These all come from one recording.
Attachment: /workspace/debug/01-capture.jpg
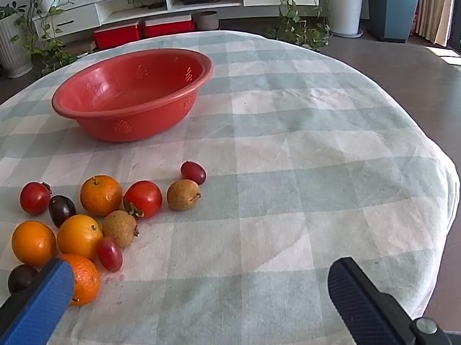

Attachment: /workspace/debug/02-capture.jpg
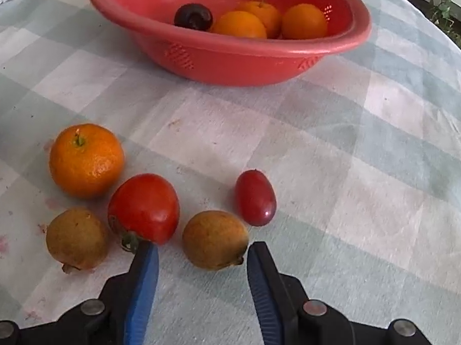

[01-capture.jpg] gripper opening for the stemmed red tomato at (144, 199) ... 3.2 centimeters.
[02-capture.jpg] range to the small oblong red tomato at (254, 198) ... 13.9 centimeters.
